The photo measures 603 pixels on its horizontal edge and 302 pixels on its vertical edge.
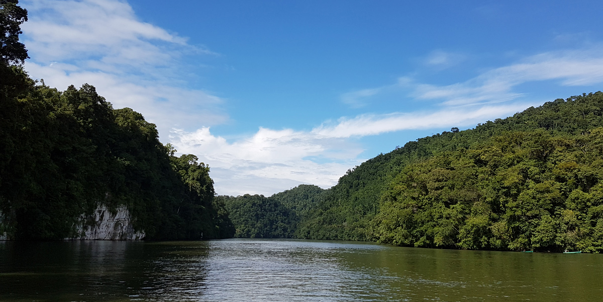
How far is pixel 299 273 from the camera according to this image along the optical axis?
3025 centimetres

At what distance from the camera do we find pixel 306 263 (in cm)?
3925

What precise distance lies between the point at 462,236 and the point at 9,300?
66320mm

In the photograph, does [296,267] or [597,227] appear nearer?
[296,267]

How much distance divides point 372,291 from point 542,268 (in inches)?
820

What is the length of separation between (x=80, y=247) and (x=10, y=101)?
61.1 ft

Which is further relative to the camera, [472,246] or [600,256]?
[472,246]

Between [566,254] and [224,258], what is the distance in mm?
44616

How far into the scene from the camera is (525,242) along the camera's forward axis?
63.6 meters

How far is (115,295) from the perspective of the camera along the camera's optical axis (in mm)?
18359

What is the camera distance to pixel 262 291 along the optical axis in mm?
21109

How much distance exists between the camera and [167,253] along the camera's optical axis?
49000 mm

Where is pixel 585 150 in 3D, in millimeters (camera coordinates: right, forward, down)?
(47465, 70625, -42)

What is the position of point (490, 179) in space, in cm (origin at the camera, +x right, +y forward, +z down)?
(3219, 7194, 483)

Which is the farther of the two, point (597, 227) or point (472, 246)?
point (472, 246)

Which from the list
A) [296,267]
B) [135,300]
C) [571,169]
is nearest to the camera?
[135,300]

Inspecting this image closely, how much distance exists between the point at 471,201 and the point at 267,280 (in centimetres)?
5890

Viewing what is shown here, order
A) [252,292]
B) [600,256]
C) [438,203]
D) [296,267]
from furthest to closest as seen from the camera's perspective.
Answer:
[438,203], [600,256], [296,267], [252,292]

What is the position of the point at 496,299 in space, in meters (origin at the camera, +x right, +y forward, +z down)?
(8.85, 19.22, 6.75)

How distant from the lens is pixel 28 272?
2434 centimetres

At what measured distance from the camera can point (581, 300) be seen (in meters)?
19.2

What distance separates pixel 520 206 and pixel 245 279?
174 feet

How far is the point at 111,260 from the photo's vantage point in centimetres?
3522
